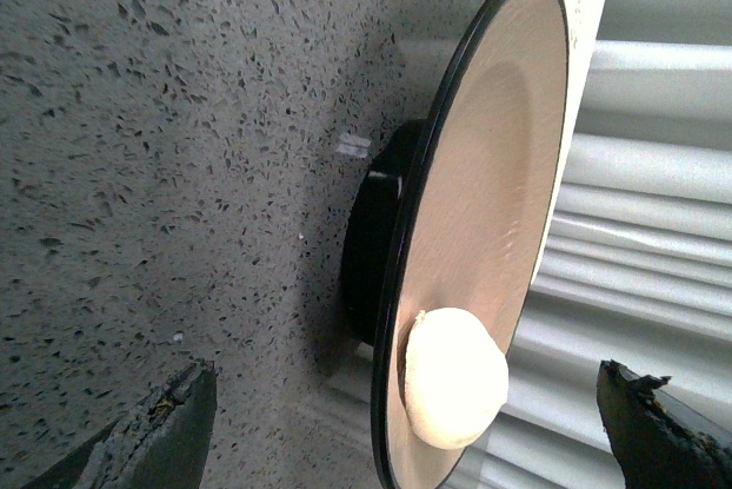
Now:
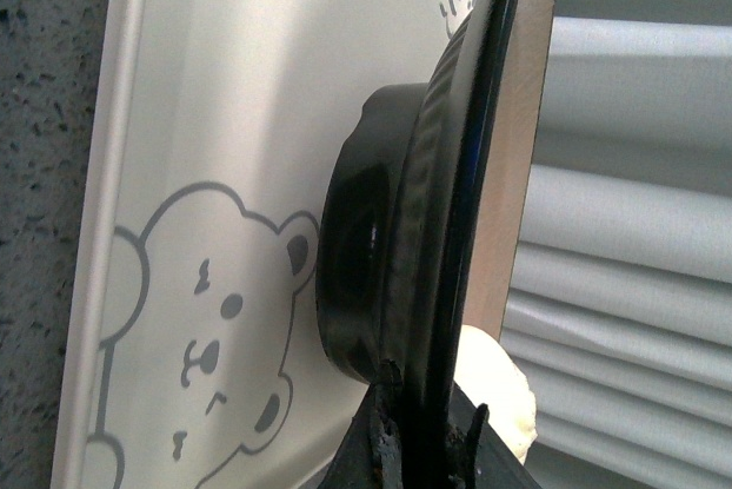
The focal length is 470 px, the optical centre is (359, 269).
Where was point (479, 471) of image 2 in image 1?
on the gripper
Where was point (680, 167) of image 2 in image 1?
[701, 134]
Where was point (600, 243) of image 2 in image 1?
[649, 184]
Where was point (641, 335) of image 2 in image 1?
[676, 237]
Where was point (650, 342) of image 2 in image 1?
[681, 241]
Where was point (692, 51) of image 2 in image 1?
[704, 66]
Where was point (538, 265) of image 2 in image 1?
[610, 201]
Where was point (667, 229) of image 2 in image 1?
[690, 173]
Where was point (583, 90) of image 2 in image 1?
[636, 90]
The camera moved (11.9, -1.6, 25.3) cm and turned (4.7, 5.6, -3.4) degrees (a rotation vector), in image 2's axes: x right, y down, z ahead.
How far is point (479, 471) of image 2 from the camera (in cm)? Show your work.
Match in image 1: it moves with the camera, so can't triangulate
Depth by eye ≈ 6.6 cm
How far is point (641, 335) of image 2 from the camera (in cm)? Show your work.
Match in image 1: (676, 237)
Lens distortion: small
Without the rotation = (676, 237) rotated by (-4.7, -5.6, 3.4) degrees = (613, 293)
Disparity in y = 293 − 335 = -42 px
Pixels from centre = 293 − 269 = 24 px
Depth = (focal length × move down − pixels from centre × move ahead) / disparity = (470 × (-1.6) − 24 × 25.3) / (-42) = (-752 − 607.2) / (-42) = -1359.2 / (-42) = 32.4 cm
